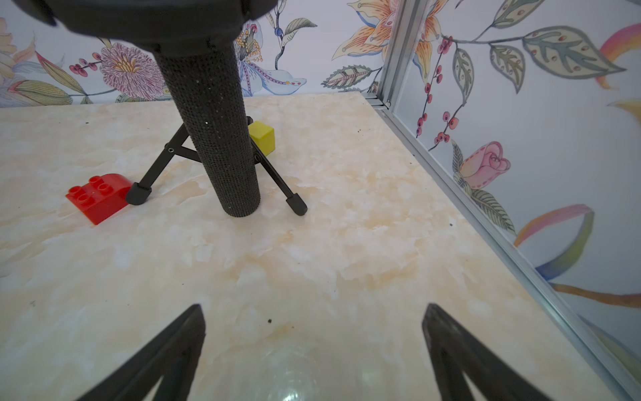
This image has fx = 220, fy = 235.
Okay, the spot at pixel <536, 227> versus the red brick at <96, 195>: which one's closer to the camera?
When the spot at pixel <536, 227> and the red brick at <96, 195> are compared by distance to the camera, the closer is the red brick at <96, 195>.

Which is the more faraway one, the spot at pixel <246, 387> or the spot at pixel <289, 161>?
Comparing how far the spot at pixel <246, 387> and the spot at pixel <289, 161> are from the camera, the farther is the spot at pixel <289, 161>.

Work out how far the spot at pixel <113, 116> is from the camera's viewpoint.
From where the picture was taken, the spot at pixel <113, 116> is about 0.332 meters away.

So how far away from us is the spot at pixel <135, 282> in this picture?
From the lens, the spot at pixel <135, 282> is about 0.174 meters away.

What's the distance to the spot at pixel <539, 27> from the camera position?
The distance from the camera to the spot at pixel <539, 27> is 0.232 meters.

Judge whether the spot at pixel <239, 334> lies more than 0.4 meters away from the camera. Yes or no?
No

